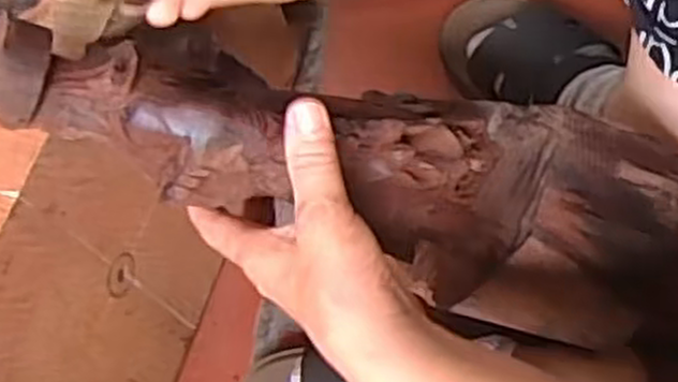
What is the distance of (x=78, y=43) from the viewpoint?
1.456ft

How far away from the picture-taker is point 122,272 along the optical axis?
19.80 inches

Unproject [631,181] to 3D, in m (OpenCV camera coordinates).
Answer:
(0.155, -0.005, 0.447)

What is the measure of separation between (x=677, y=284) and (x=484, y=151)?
202 millimetres

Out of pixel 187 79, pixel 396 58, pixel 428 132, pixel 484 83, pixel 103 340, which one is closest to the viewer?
pixel 187 79

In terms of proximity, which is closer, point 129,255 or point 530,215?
point 530,215

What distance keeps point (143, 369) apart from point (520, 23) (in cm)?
35.0

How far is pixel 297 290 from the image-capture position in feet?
1.24

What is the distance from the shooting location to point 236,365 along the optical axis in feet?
1.97

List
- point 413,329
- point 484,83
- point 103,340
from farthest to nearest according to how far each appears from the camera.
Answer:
point 484,83 → point 103,340 → point 413,329

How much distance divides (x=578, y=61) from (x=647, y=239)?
0.17m

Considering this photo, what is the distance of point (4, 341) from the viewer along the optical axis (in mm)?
421

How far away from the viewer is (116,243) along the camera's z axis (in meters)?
0.49

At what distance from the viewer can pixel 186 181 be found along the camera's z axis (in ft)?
1.29

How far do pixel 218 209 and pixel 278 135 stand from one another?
64mm

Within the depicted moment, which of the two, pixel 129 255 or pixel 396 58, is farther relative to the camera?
pixel 396 58

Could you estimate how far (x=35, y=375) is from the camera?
1.474 ft

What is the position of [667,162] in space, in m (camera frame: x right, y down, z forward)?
(0.178, -0.015, 0.454)

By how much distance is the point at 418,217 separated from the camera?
0.45 m

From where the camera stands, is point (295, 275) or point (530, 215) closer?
point (295, 275)

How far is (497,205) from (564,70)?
171 mm

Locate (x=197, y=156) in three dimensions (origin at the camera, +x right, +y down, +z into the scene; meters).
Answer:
(-0.063, -0.016, 0.390)

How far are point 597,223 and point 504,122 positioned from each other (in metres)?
0.07
